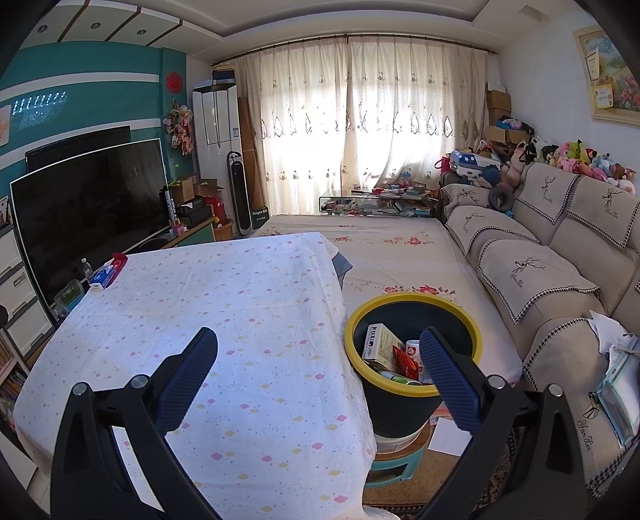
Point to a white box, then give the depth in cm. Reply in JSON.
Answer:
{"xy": [380, 346], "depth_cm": 41.0}

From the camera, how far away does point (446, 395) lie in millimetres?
74

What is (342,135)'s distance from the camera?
2.54m

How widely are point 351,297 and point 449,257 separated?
0.84 metres

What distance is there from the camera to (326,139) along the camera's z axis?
2.60 meters

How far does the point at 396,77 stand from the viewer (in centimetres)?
205.3

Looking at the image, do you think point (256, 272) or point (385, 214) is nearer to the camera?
point (256, 272)

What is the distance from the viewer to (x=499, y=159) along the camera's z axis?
1864 millimetres

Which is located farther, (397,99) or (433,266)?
(397,99)

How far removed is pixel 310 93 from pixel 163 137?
1693 mm

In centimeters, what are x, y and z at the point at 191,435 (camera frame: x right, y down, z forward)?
(-13.1, 18.0, 18.2)

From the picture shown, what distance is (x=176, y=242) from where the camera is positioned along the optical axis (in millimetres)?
1751

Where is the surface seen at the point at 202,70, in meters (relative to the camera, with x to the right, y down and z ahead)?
(-1.438, -2.394, 2.124)

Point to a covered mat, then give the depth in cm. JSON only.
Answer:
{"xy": [392, 248], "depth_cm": 175.7}

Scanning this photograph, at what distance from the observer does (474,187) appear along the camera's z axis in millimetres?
1771

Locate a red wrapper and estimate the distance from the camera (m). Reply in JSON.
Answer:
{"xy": [406, 360], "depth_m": 0.391}

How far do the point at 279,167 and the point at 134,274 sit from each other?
8.581 feet

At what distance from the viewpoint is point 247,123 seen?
8.416 feet

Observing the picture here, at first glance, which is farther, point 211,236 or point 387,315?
point 211,236

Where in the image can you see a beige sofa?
[560,260]

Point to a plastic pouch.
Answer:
(617, 379)

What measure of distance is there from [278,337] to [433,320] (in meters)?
0.30
